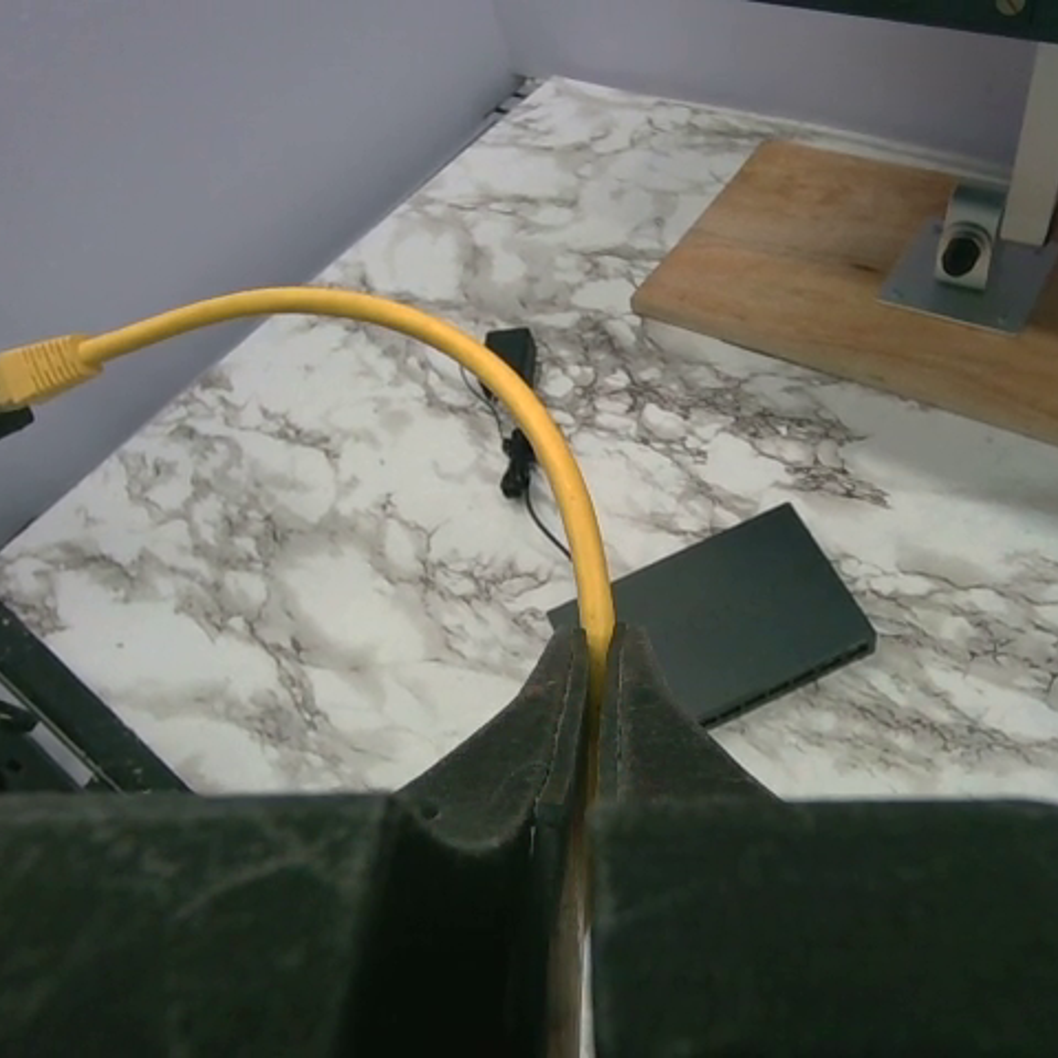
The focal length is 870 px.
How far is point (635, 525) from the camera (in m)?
0.56
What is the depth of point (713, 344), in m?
0.64
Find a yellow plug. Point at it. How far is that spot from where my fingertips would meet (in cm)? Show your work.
Where the fingertips would meet: pixel (605, 648), depth ≈ 14.9 cm
Yellow plug: pixel (45, 369), depth ≈ 21.7 cm
Forward = object depth − fingertip depth = 21.7 − 14.9 = 6.8 cm
Right of the fingertips ≈ -14.5 cm
Down from the fingertips ≈ -6.1 cm
Distance = √(forward² + right² + down²) = √(6.8² + (-14.5)² + (-6.1)²) = 17.1 cm
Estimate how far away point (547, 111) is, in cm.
86.0
